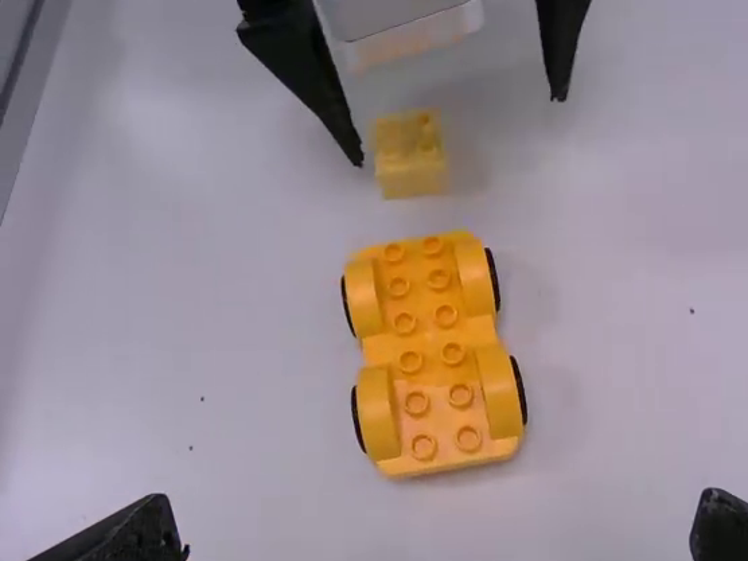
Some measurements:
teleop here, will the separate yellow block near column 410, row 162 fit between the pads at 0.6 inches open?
Nope
